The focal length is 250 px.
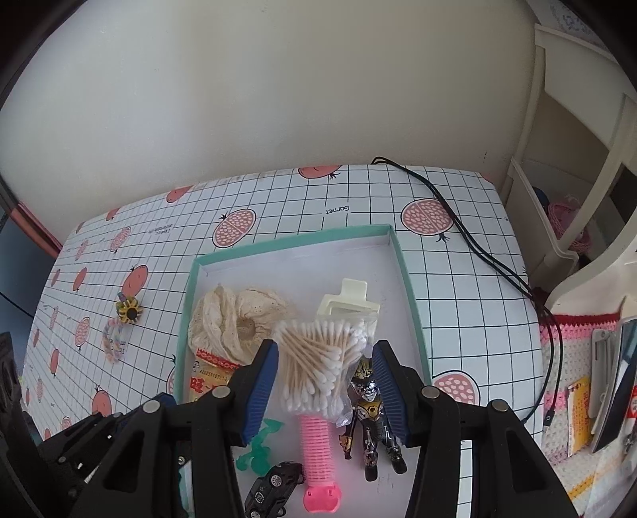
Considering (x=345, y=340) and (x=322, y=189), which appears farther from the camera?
(x=322, y=189)

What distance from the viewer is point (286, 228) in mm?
328

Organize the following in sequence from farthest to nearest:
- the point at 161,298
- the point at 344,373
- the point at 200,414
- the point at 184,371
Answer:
the point at 161,298, the point at 184,371, the point at 344,373, the point at 200,414

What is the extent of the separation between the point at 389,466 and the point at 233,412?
0.531 feet

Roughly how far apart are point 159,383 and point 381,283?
0.935 feet

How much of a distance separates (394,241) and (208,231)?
28.2 cm

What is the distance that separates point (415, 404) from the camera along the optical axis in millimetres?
70

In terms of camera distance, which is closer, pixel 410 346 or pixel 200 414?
pixel 200 414

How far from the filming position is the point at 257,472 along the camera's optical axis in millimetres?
161

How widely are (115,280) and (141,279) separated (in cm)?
9.8

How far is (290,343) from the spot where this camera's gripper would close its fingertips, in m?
0.031

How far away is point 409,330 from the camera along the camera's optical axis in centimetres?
20.4

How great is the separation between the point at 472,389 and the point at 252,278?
0.876ft

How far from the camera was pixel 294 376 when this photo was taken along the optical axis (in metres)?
0.145

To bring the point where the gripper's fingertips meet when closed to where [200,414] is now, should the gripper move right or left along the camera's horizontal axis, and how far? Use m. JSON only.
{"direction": "left", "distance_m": 0.038}

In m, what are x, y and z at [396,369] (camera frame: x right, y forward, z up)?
(0.032, 0.088, -0.037)

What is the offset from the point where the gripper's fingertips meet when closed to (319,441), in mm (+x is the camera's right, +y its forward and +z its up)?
(0, 23, -86)

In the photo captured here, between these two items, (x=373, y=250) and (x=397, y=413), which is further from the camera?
(x=373, y=250)

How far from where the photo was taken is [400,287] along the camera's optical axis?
0.230m

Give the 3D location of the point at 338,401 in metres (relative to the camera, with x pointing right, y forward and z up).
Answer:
(0.014, 0.138, -0.079)

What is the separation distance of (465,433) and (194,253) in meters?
0.377

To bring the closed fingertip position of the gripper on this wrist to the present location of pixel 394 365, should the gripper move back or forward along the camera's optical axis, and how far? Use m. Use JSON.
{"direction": "back", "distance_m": 0.039}

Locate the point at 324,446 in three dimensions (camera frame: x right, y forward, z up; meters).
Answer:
(0.006, 0.150, -0.127)

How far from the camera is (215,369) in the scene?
0.201 m

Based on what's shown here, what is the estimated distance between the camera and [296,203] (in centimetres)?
35.1

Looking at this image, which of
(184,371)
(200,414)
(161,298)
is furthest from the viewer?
(161,298)

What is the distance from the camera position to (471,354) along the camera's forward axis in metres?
0.186
